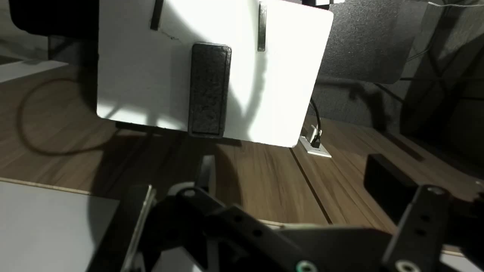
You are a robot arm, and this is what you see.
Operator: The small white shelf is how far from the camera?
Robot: Approximately 38.4 cm
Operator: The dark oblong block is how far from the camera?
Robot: Approximately 37.9 cm
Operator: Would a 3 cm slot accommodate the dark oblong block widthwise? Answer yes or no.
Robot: No
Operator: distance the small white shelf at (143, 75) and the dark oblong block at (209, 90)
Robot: Approximately 9.4 cm
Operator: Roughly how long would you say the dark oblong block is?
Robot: Approximately 12.7 cm
